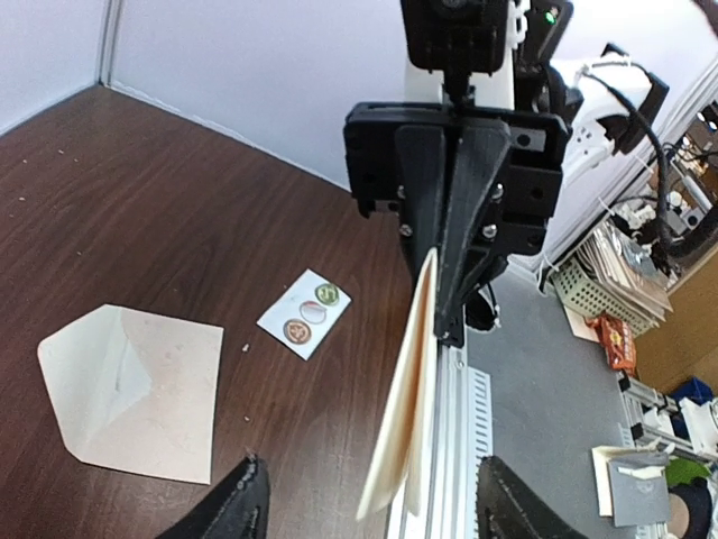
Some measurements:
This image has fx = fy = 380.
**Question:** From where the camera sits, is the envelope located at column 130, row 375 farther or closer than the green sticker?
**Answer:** Closer.

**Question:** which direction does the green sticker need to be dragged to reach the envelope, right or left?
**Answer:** Left.

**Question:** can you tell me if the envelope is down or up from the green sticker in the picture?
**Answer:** Down.

